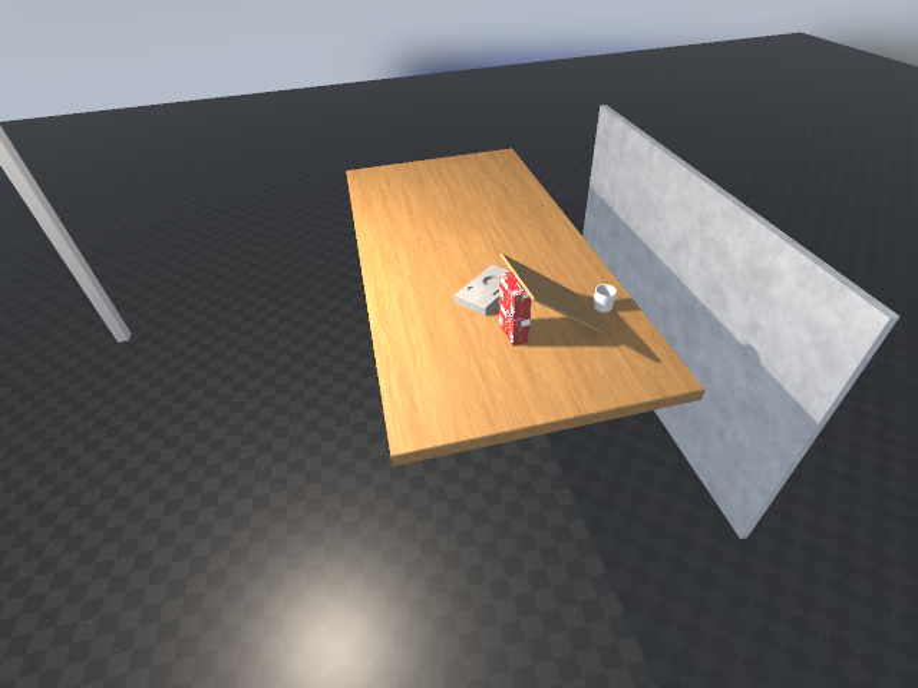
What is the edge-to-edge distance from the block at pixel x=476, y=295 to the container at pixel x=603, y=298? Approx. 168 millimeters
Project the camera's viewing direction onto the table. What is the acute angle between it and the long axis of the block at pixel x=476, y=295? Approx. 40 deg
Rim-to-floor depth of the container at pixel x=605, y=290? Approx. 40 millimeters
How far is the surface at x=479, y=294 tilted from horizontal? Approx. 1 deg
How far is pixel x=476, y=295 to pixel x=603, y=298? Approx. 262 millimeters
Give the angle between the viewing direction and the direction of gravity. Approx. 48 deg
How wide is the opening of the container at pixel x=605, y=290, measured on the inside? Approx. 39 millimeters
